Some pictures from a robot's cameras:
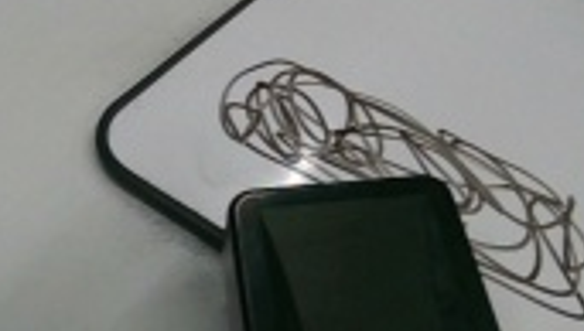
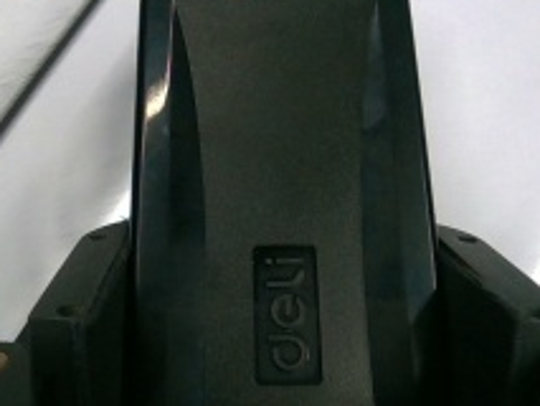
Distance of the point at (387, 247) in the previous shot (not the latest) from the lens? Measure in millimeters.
roughly 152mm
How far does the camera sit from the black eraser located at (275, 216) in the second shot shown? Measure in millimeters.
roughly 78mm
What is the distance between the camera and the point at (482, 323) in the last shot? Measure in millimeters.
roughly 70mm
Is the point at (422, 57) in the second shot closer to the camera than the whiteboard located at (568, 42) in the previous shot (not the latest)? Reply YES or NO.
YES
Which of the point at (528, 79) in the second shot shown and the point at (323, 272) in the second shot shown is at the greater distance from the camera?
the point at (528, 79) in the second shot shown
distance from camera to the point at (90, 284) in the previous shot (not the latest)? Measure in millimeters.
roughly 175mm
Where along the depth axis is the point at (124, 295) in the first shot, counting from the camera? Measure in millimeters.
roughly 174mm
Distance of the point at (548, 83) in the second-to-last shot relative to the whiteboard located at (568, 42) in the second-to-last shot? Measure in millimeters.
roughly 24mm
